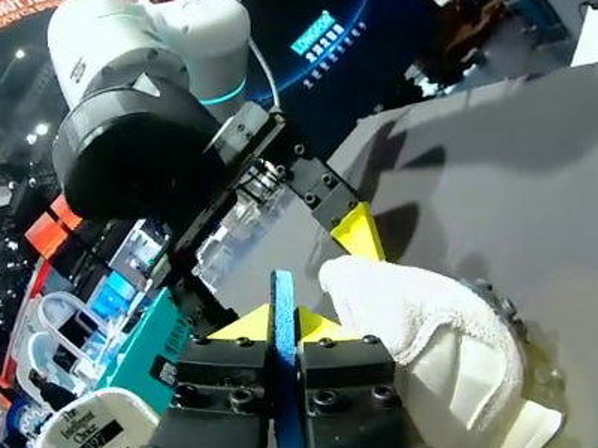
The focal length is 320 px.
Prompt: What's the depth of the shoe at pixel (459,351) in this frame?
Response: Depth: 81 millimeters.

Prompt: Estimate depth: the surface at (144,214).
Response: It's 167 millimeters away.

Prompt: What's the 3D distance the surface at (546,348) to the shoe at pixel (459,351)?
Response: Looks like 90 millimeters.

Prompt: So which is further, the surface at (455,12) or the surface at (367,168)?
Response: The surface at (455,12) is the more distant one.

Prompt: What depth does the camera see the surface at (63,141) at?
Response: About 111 millimeters.

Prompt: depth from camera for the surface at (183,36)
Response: 239 millimeters.

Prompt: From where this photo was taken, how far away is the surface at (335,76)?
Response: Maybe 2175 millimeters.

